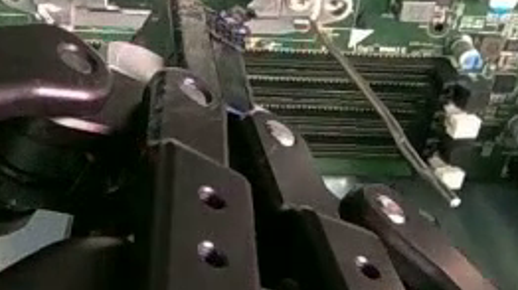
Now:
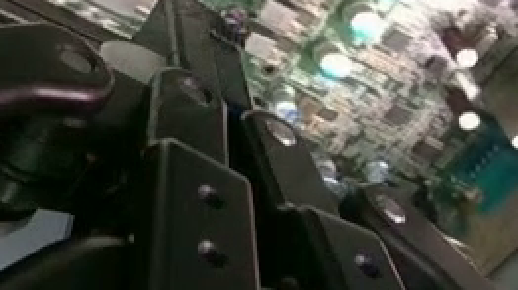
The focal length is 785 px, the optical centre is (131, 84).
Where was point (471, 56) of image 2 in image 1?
out of view
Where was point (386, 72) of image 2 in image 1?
out of view
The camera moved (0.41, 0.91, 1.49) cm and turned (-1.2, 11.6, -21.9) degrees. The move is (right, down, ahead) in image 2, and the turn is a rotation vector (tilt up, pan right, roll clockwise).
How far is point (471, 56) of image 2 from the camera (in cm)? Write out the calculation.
Same point in image 1: out of view, so can't triangulate
Depth by eye ~ 21.4 cm
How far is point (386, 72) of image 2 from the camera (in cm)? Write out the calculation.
Same point in image 1: out of view, so can't triangulate
Depth by eye ~ 23.1 cm
